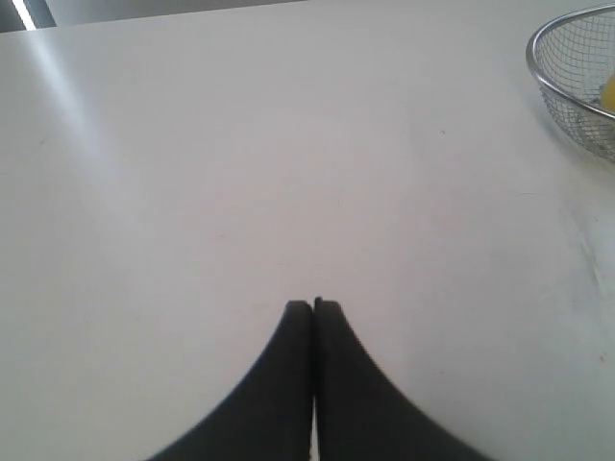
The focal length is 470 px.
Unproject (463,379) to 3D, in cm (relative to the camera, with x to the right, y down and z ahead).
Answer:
(7.8, 8.4, 23.5)

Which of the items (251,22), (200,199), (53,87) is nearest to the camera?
(200,199)

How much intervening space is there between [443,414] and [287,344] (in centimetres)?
16.2

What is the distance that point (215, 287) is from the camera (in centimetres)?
29.3

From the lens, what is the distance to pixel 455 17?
1.962 feet

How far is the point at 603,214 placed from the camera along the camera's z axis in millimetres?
313

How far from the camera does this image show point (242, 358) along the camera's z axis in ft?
0.833

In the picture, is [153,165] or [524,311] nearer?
[524,311]

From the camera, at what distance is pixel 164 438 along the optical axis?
22.5 centimetres

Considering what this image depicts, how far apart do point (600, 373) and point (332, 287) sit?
0.462 feet

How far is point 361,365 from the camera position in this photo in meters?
0.085

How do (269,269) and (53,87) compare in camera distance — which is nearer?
(269,269)

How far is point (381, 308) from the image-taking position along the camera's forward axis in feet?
0.887

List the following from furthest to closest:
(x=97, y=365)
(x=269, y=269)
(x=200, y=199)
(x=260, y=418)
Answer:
(x=200, y=199) → (x=269, y=269) → (x=97, y=365) → (x=260, y=418)

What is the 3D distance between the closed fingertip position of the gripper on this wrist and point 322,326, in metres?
0.020

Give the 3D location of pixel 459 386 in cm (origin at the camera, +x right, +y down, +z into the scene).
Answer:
(7.5, 8.6, 23.2)

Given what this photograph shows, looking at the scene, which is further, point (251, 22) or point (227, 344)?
point (251, 22)

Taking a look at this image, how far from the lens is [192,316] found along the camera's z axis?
0.278 meters

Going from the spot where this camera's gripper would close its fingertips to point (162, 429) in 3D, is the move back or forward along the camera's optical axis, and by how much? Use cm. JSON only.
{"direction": "forward", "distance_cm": 10.9}

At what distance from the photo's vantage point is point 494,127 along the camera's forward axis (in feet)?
1.318

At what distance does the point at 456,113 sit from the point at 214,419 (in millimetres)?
401

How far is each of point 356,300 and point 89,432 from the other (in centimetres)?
15.2

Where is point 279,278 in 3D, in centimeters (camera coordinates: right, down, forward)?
(-1.7, 4.3, 29.4)

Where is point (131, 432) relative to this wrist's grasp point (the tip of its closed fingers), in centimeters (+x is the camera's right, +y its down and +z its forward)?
(-8.5, 7.5, 10.9)

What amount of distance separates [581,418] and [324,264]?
0.153 meters

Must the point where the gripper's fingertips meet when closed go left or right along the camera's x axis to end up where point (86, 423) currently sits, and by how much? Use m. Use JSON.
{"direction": "left", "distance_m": 0.109}

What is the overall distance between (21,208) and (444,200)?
1.054 feet
